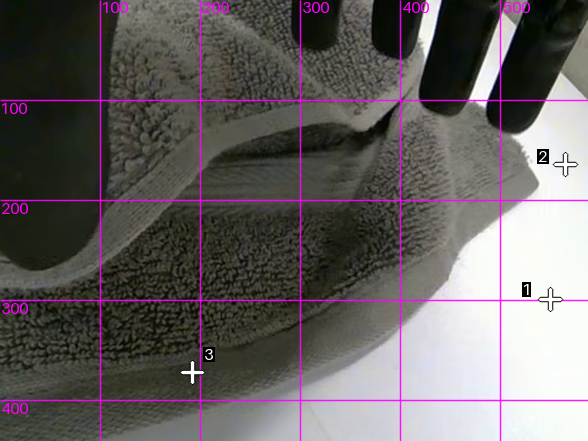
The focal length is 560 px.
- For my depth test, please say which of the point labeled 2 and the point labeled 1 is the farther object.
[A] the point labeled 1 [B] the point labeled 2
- B
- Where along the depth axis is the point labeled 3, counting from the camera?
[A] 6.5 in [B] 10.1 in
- A
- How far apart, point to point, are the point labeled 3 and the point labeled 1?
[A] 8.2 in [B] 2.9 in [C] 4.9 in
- A
